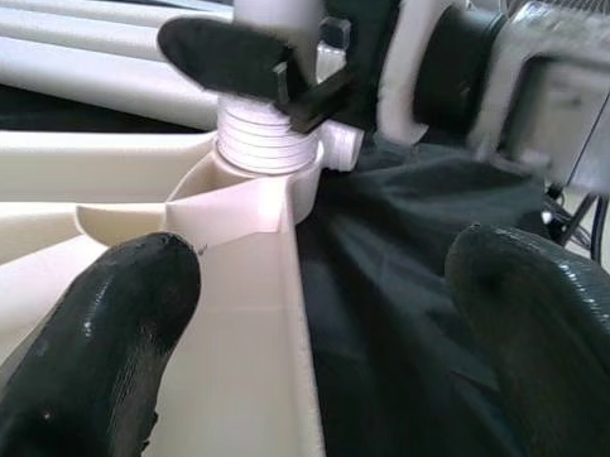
From the look of it, the point at (145, 422) is 2.8 in from the camera.
The camera sees the point at (81, 313) at a depth of 2.6 in.
Of the point at (576, 95) and the point at (570, 303), the one in front from the camera's view is the point at (570, 303).
The point at (481, 274) is at a depth of 3.5 in.
Relative to the camera, the point at (94, 321) sits at a depth of 2.6 in.
Going straight from the point at (481, 274) to the point at (81, 313) covers 2.5 in.
